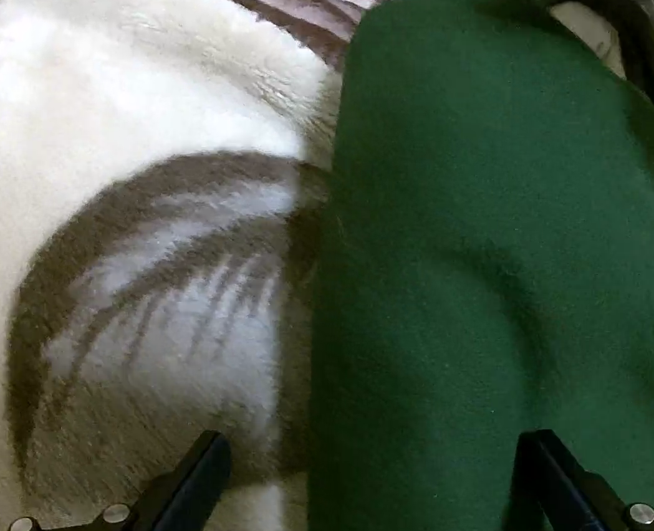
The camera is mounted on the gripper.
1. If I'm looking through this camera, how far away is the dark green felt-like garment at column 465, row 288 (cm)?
Around 10.9 cm.
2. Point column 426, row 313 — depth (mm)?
Around 107 mm.
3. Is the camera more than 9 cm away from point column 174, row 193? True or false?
True.
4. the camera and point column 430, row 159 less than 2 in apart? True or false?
False.
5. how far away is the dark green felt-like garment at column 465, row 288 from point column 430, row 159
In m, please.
Around 0.044 m.
